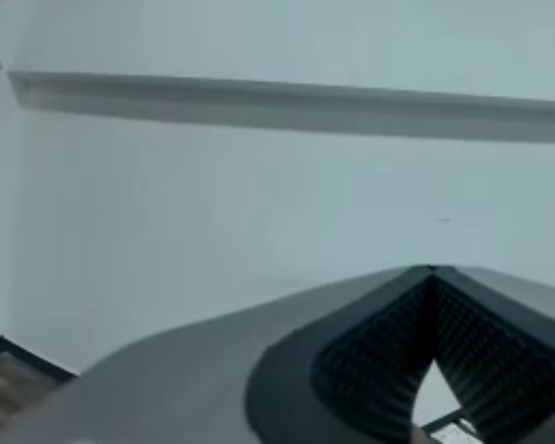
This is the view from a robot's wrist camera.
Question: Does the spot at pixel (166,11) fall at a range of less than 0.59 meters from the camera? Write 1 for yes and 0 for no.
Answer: 0

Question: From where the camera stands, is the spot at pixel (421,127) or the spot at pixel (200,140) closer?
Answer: spot at pixel (421,127)

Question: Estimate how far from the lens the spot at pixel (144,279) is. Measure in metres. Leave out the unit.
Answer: 1.48

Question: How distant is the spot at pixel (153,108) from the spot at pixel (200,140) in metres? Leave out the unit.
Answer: 0.29

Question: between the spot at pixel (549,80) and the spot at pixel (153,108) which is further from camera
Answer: spot at pixel (153,108)

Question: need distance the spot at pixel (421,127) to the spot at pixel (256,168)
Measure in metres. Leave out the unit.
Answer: 0.66

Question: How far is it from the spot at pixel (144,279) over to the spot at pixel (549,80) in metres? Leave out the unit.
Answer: 1.83

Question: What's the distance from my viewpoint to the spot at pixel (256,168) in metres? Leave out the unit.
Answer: 1.32

